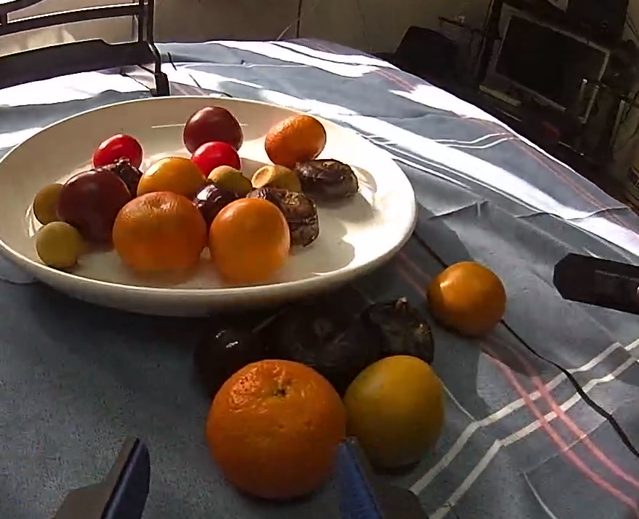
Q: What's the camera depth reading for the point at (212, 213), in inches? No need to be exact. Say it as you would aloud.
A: Nine inches
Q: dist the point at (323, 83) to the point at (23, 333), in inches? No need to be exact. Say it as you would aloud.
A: Twenty-one inches
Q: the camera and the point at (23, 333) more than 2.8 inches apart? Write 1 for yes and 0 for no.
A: 1
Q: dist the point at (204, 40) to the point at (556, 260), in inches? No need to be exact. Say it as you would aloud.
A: Forty-five inches
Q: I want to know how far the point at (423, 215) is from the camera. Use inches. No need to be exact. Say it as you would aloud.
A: Thirteen inches
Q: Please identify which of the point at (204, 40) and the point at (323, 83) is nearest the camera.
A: The point at (323, 83)
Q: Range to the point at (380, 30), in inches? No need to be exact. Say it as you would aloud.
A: Fifty-seven inches
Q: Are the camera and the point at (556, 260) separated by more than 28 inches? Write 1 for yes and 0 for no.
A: 0
